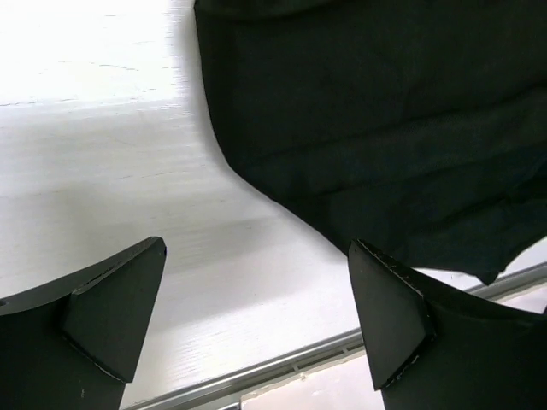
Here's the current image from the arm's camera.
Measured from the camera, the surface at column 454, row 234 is 29 centimetres away.
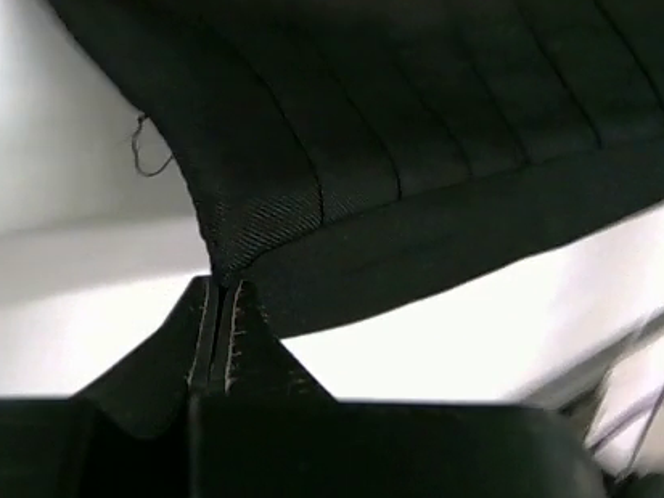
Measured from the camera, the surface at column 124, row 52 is 18 centimetres away.
